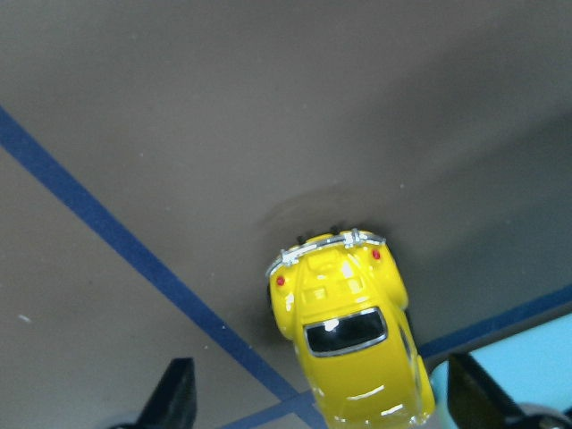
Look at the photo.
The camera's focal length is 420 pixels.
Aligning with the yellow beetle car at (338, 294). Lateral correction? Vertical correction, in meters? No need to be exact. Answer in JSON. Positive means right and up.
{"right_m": 0.00, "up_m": 0.03}
